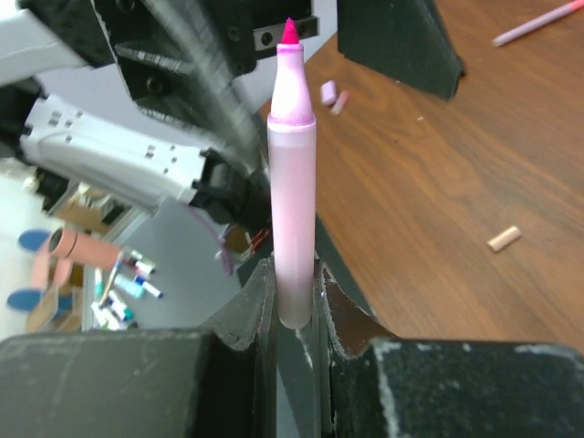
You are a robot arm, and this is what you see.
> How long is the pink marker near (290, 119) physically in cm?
about 10.3 cm
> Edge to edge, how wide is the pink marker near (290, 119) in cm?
about 1.4 cm
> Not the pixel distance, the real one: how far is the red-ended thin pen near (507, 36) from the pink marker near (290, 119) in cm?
about 47.6 cm
